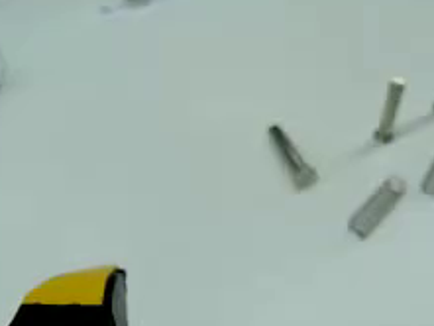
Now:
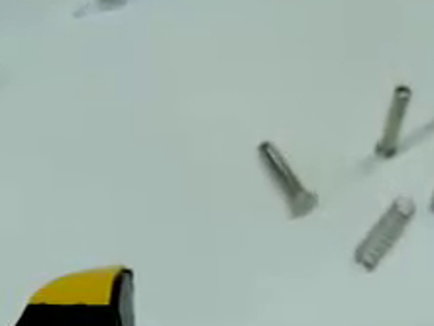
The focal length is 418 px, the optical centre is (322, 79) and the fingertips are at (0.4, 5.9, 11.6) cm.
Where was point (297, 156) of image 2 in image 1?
[301, 137]
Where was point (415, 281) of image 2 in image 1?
[404, 252]
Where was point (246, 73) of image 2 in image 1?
[258, 66]
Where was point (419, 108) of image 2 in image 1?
[415, 101]
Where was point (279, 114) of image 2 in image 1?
[287, 102]
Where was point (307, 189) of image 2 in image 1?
[310, 166]
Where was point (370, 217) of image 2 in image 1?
[364, 192]
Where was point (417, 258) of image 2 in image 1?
[410, 233]
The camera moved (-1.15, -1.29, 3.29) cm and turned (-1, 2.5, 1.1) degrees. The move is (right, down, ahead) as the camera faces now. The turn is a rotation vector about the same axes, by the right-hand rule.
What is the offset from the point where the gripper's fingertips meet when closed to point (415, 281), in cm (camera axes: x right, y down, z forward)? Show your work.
Match in image 1: (404, 252)
Lens distortion: too large to triangulate
Depth by eye: about 22.2 cm
Right of the camera: about 5.5 cm
Down from the camera: about 12.0 cm
From the fingertips = (right, down, depth) - fingertips = (5.5, 12.0, 22.2) - (0.4, 5.9, 11.6) = (5.1, 6.1, 10.6) cm
Between the fingers? no
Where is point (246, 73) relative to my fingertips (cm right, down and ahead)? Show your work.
Match in image 1: (258, 66)
Lens distortion: small
Corrected for the turn = (258, 66) rotated by (1, -2.5, -1.1) degrees = (239, 60)
Shift in y = 60 - 73 = -13 px
Pixels from centre = 60 - 79 = -19 px
Depth = (focal length * move down - pixels from centre * move ahead) / shift = (418 * (-1.29) - (-19) * 3.29) / (-13) = (-539.22 - (-62.51)) / (-13) = -476.71 / (-13) = 36.7 cm
Right of the camera = (x - centre x) * depth / focal length = (246 - 322) * 36.7 / 418 = -6.7 cm
Down from the camera = (y - centre y) * depth / focal length = (73 - 79) * 36.7 / 418 = -0.5 cm
From the fingertips = (right, down, depth) - fingertips = (-6.7, -0.5, 36.7) - (0.4, 5.9, 11.6) = (-7.1, -6.4, 25.1) cm
Between the fingers? no
